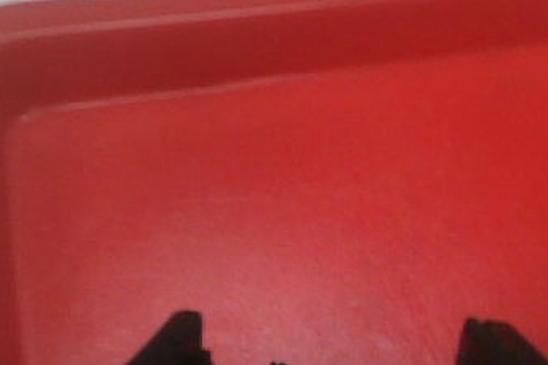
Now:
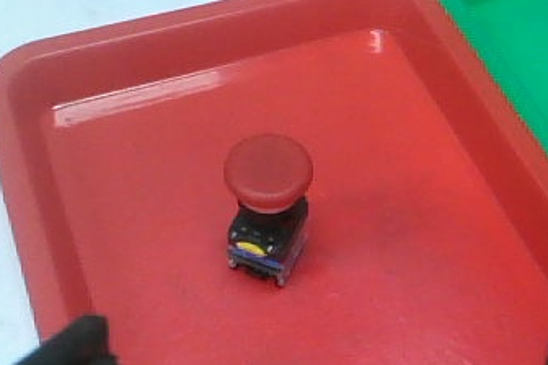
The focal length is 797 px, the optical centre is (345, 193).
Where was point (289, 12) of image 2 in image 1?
[459, 8]
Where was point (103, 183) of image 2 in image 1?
[90, 281]
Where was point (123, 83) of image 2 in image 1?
[155, 87]
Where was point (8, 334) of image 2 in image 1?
out of view
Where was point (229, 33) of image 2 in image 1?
[348, 30]
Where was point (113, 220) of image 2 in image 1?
[94, 362]
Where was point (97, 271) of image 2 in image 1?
out of view
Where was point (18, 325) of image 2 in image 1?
out of view
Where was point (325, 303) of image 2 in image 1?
out of view
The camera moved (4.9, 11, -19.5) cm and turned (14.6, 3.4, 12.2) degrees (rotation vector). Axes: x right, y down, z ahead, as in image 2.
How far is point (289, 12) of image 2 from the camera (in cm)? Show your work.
Same point in image 1: (459, 8)
Lens distortion: small
Without the rotation = (459, 8) rotated by (-14.6, -3.4, -12.2) degrees = (390, 199)
Disparity in y = 199 - 12 = 187 px
Pixels from centre = 199 - 193 = 6 px
Depth = (focal length * move down - pixels from centre * move ahead) / disparity = (797 * 11 - 6 * (-19.5)) / 187 = (8767 - (-117)) / 187 = 8884 / 187 = 47.5 cm
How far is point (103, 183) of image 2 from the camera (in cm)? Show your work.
Same point in image 1: (90, 281)
Lens distortion: small
Without the rotation = (90, 281) rotated by (-14.6, -3.4, -12.2) degrees = (66, 565)
Disparity in y = 565 - 183 = 382 px
Pixels from centre = 565 - 193 = 372 px
Depth = (focal length * move down - pixels from centre * move ahead) / disparity = (797 * 11 - 372 * (-19.5)) / 382 = (8767 - (-7254)) / 382 = 16021 / 382 = 41.9 cm
